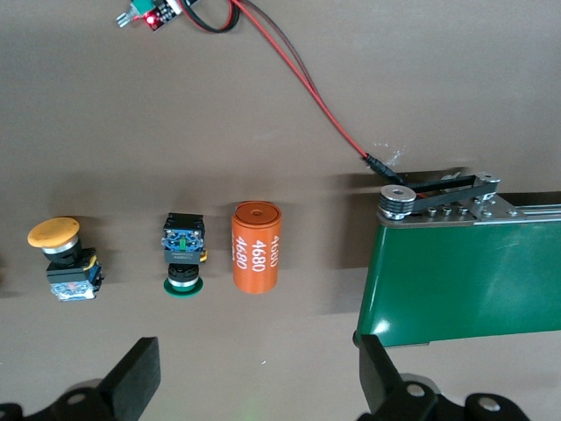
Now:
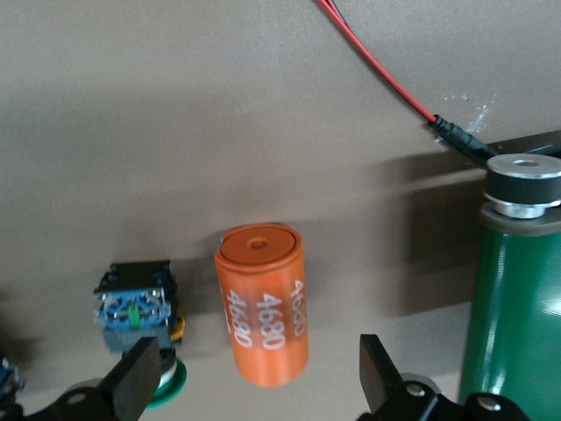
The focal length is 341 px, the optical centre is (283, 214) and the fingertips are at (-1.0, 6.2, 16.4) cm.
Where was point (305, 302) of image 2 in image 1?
[278, 248]
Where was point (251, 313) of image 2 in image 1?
[248, 250]
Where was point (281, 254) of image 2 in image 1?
[269, 220]
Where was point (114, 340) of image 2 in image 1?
[169, 255]
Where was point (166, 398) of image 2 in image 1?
[190, 294]
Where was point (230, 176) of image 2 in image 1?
[245, 172]
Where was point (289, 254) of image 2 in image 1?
[273, 221]
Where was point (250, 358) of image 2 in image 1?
[243, 275]
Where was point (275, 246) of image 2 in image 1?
[266, 215]
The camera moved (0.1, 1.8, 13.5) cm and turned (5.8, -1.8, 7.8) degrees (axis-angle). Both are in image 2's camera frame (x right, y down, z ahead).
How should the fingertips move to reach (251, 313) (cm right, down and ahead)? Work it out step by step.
Match in image 1: (248, 250)
Lens distortion: small
With the camera's turn undone = (248, 250) rotated by (-5.8, 1.8, -7.8) degrees = (266, 289)
Parallax in y = 289 − 313 = -24 px
Pixels from centre = 289 − 214 = 75 px
Depth = (focal length × move down − pixels from centre × move ahead) / parallax = (341 × 1.8 − 75 × 13.5) / (-24) = (613.8 − 1012.5) / (-24) = -398.7 / (-24) = 16.6 cm
Right of the camera = (x − centre x) × depth / focal length = (251 − 283) × 16.6 / 341 = -1.6 cm
Down from the camera = (y − centre y) × depth / focal length = (313 − 214) × 16.6 / 341 = 4.8 cm
Offset = (right, down, depth) − fingertips = (-1.6, 4.8, 16.6) − (-1.0, 6.2, 16.4) = (-0.6, -1.4, 0.2) cm
If I closed now, would that point be between the fingertips? maybe
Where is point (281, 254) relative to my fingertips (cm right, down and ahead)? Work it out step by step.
Match in image 1: (269, 220)
Lens distortion: small
With the camera's turn undone = (269, 220) rotated by (-5.8, 1.8, -7.8) degrees = (283, 256)
Parallax in x = 283 − 281 = 2 px, too small to triangulate
Depth by eye ≈ 16.3 cm
Right of the camera = (x − centre x) × depth / focal length = (281 − 283) × 16.3 / 341 = -0.1 cm
Down from the camera = (y − centre y) × depth / focal length = (254 − 214) × 16.3 / 341 = 1.9 cm
Offset = (right, down, depth) − fingertips = (-0.1, 1.9, 16.3) − (-1.0, 6.2, 16.4) = (0.9, -4.3, -0.1) cm
If I closed now, would that point be between the fingertips? no
